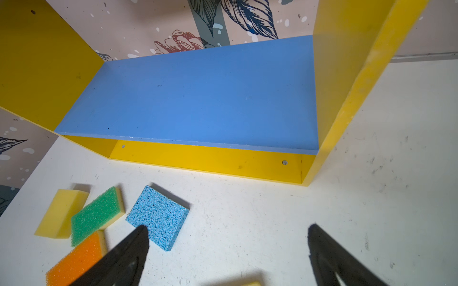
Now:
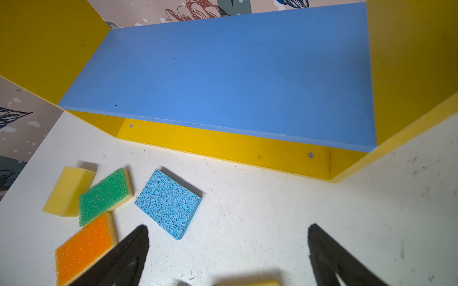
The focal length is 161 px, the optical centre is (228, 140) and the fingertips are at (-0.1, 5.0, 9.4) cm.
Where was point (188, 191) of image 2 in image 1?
[176, 204]
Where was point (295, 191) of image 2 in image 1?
[273, 196]
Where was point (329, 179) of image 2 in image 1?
[301, 183]
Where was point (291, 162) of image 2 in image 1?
[268, 170]
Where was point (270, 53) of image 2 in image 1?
[241, 78]
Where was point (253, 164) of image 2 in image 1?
[235, 174]
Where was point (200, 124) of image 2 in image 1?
[180, 140]
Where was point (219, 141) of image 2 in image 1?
[204, 156]
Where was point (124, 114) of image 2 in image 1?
[115, 135]
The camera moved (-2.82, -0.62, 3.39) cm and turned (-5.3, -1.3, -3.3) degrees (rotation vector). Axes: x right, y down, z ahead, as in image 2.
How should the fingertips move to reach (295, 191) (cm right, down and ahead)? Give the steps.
Same point in image 1: (273, 196)
Lens distortion: small
Without the rotation = (273, 196) rotated by (5.3, 1.3, 3.3) degrees = (273, 183)
Parallax in x = 273 - 295 = -22 px
Pixels from centre = 273 - 228 = 45 px
Depth = (focal length * move right - pixels from centre * move ahead) / parallax = (161 * (-2.82) - 45 * 3.39) / (-22) = (-454.02 - 152.55) / (-22) = -606.57 / (-22) = 27.6 cm
Right of the camera: about 11.4 cm
Down from the camera: about 8.2 cm
From the fingertips = (right, down, depth) - fingertips = (11.4, 8.2, 27.6) - (-0.1, 5.0, 9.4) = (11.5, 3.2, 18.2) cm
Would closing now pinch that exact spot? no
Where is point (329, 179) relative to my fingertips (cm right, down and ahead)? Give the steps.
Same point in image 1: (301, 183)
Lens distortion: small
Without the rotation = (301, 183) rotated by (5.3, 1.3, 3.3) degrees = (302, 172)
Parallax in x = 302 - 329 = -27 px
Pixels from centre = 302 - 228 = 74 px
Depth = (focal length * move right - pixels from centre * move ahead) / parallax = (161 * (-2.82) - 74 * 3.39) / (-27) = (-454.02 - 250.86) / (-27) = -704.88 / (-27) = 26.1 cm
Right of the camera: about 16.4 cm
Down from the camera: about 6.0 cm
From the fingertips = (right, down, depth) - fingertips = (16.4, 6.0, 26.1) - (-0.1, 5.0, 9.4) = (16.5, 1.0, 16.7) cm
Would closing now pinch that exact spot? no
